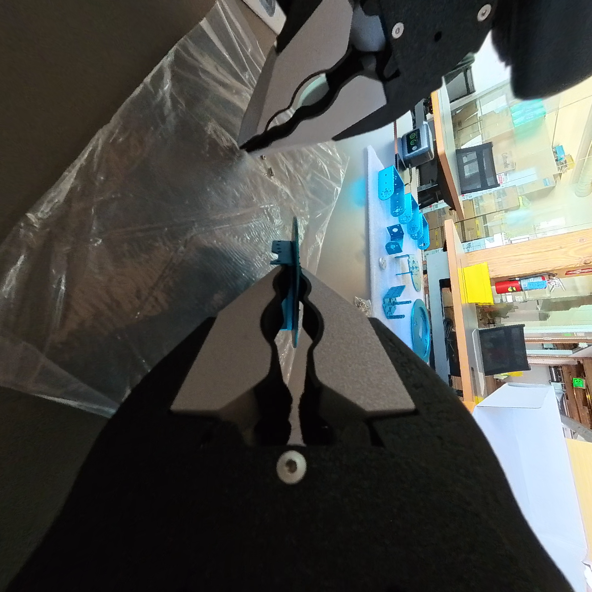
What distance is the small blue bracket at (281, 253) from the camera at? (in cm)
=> It's 13.6 centimetres away.
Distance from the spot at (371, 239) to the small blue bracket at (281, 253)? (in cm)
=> Close to 27.2 centimetres.
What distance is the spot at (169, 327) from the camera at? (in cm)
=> Close to 13.6 centimetres.
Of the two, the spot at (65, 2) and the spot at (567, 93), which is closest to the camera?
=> The spot at (65, 2) is closer.
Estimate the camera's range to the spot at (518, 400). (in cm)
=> About 45.4 centimetres from the camera.
